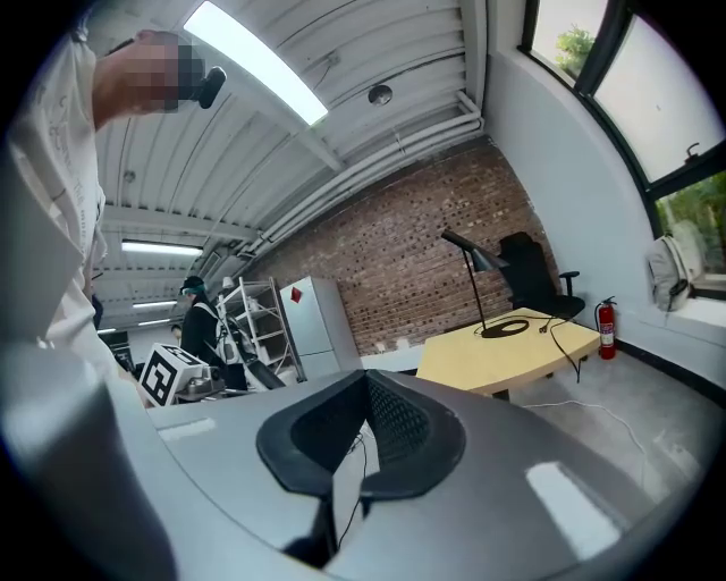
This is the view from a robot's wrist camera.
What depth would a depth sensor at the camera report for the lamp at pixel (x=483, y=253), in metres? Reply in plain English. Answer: It's about 0.64 meters away.
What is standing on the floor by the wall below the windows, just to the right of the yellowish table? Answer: A red fire extinguisher
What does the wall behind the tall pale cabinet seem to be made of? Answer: Reddish-brown bricks
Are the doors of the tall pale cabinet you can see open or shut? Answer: The cabinet's doors are shut.
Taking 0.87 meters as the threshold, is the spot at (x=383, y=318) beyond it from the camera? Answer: yes
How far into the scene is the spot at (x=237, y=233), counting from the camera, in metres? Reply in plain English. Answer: I'd estimate 2.45 meters.
